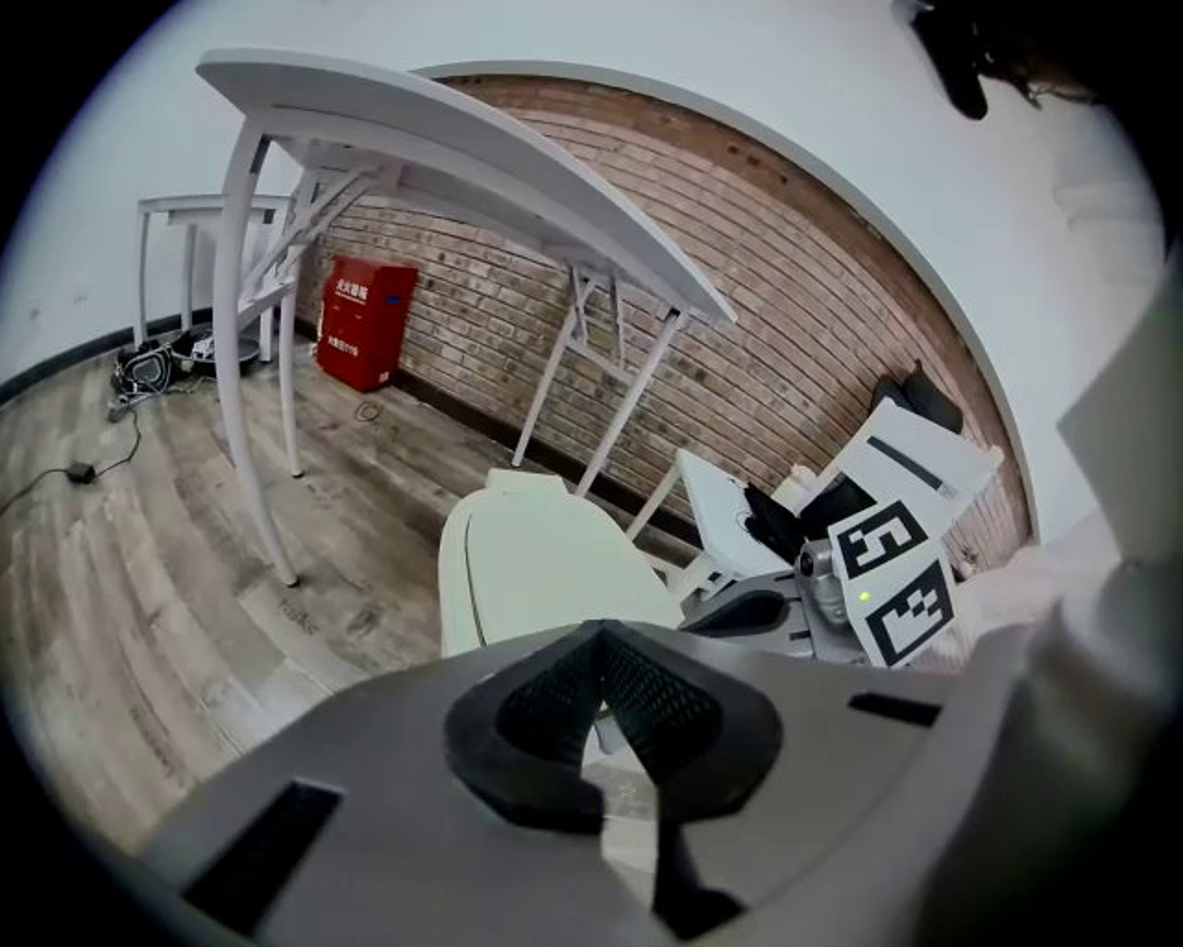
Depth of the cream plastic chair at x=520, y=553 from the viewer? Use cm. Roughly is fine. ~27 centimetres.
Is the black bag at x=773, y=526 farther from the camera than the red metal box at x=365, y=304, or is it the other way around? The red metal box.
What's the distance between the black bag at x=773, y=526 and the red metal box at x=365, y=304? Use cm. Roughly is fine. ~147 centimetres.
